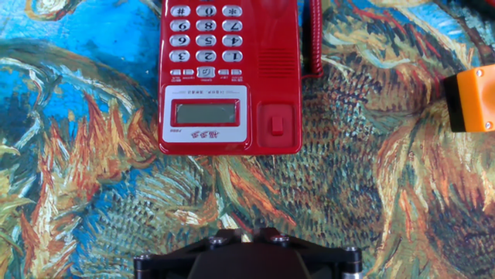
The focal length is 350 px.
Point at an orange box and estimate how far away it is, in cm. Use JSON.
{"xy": [470, 98], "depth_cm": 39.9}
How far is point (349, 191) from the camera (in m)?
0.450
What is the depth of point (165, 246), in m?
0.447
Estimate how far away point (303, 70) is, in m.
0.446
